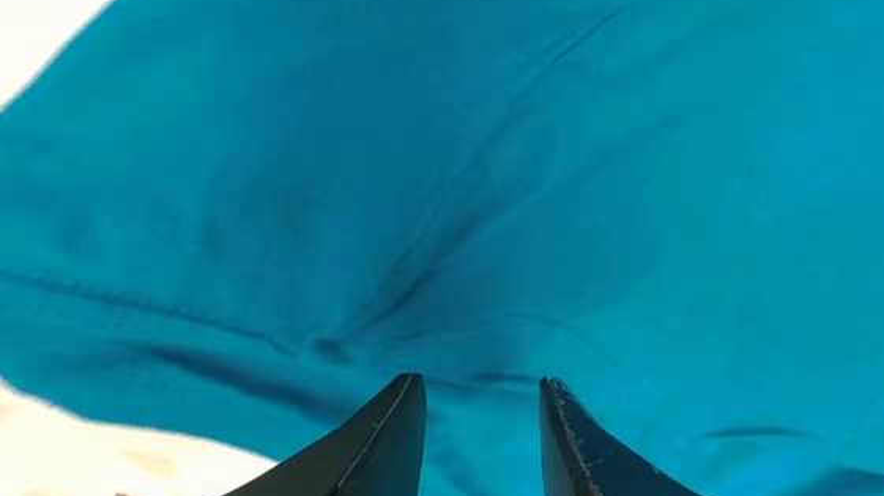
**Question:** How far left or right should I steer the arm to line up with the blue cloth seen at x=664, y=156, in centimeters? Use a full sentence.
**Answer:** Compared with the fingertips, the blue cloth seen at x=664, y=156 sits off to the side by 4.2 cm to the right.

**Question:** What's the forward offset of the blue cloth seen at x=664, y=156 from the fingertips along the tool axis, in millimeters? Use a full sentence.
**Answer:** The forward offset of the blue cloth seen at x=664, y=156 from the gripper's fingertips along the gripper's pointing direction is 34 mm.

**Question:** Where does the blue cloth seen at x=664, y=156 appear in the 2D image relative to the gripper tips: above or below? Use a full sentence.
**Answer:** In the 2D image, the blue cloth seen at x=664, y=156 is above the gripper tips.

